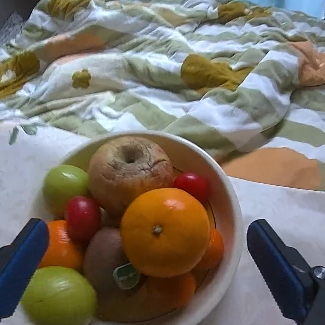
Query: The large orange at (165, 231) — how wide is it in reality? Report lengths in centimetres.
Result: 5.7 centimetres
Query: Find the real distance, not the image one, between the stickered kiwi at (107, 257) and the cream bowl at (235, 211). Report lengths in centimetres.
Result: 10.2 centimetres
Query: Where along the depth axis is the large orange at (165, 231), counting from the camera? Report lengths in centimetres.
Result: 13.0 centimetres
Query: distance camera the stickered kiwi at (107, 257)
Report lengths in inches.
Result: 6.2 inches
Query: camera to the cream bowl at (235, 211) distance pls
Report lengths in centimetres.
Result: 17.1 centimetres
